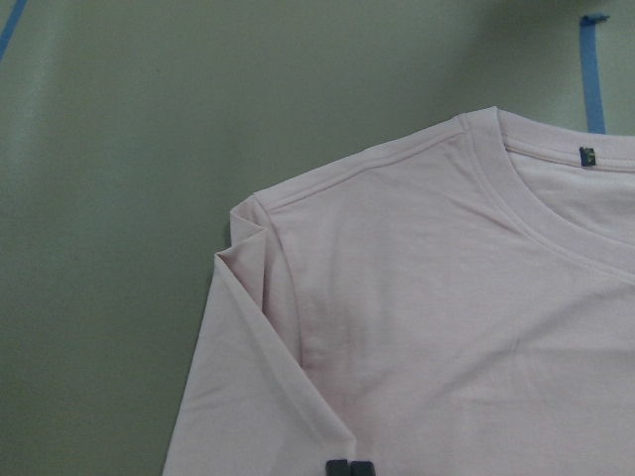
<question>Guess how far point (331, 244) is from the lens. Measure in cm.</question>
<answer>25.5 centimetres.</answer>
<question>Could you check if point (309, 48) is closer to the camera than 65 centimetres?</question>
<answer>Yes.</answer>
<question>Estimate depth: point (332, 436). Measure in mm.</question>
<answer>190 millimetres.</answer>
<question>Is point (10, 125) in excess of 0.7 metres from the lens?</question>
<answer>No.</answer>
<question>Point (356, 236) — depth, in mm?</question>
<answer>257 millimetres.</answer>
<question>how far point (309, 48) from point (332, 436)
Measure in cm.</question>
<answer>24.0 centimetres.</answer>
